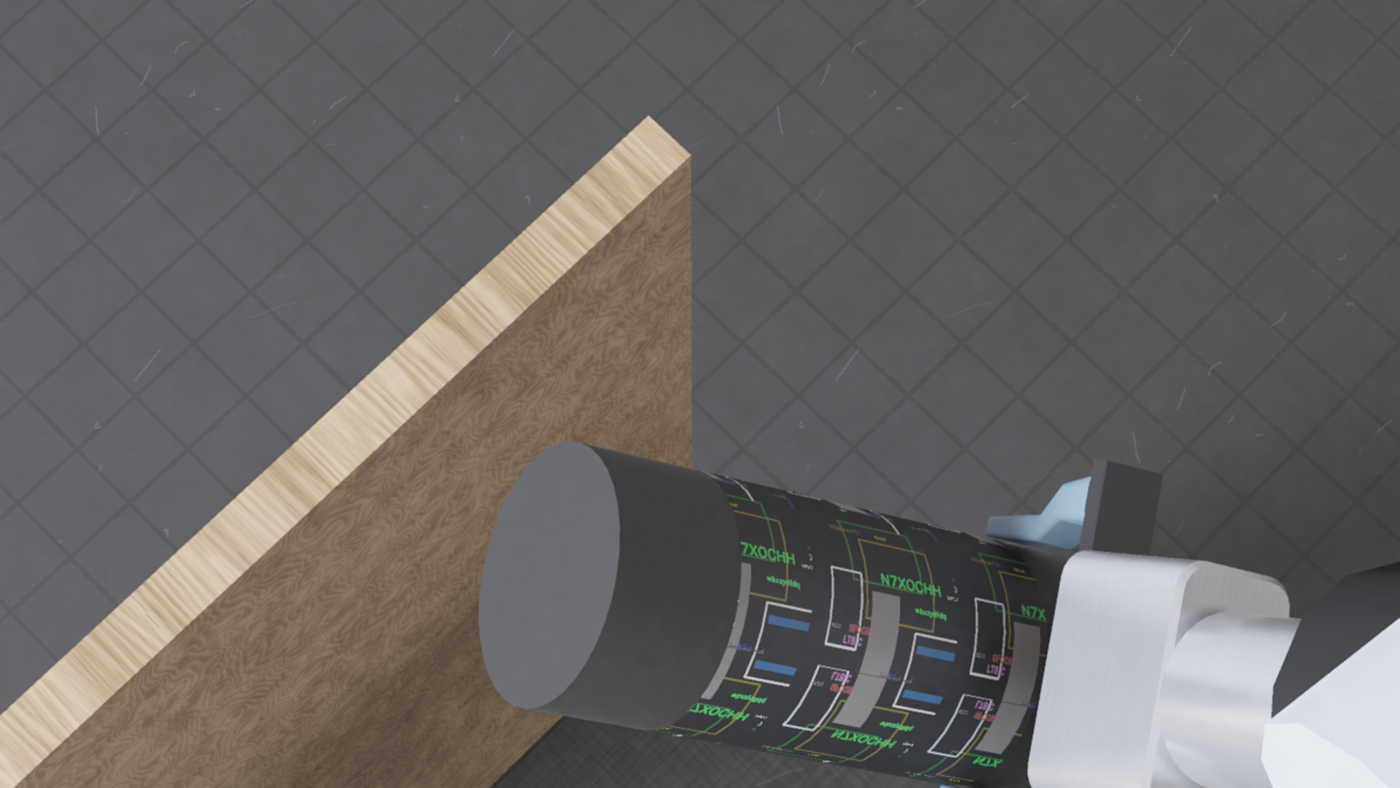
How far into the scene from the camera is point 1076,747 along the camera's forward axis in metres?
0.844

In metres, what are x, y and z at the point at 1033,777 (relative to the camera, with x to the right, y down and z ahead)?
(0.094, 0.108, 0.858)

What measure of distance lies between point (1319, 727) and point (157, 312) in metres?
1.630

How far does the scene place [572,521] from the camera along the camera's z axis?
0.845m

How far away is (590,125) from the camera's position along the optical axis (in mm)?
2267

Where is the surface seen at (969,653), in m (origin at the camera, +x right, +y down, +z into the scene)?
(0.078, 0.075, 0.881)

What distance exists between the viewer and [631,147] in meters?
1.010

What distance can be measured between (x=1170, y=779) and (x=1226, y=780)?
0.067 ft

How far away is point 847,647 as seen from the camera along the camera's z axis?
85.9cm

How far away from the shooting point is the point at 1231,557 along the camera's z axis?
2169 millimetres

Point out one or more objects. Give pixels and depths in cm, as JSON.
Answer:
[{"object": "bottle", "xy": [765, 619], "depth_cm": 84.4}]

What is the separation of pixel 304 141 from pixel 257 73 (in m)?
0.066

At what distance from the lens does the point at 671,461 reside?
1331 mm

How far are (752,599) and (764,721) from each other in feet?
0.134

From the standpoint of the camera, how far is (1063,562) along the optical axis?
92.9 centimetres

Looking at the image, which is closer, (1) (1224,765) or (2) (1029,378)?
(1) (1224,765)

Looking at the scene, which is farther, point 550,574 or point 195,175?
point 195,175
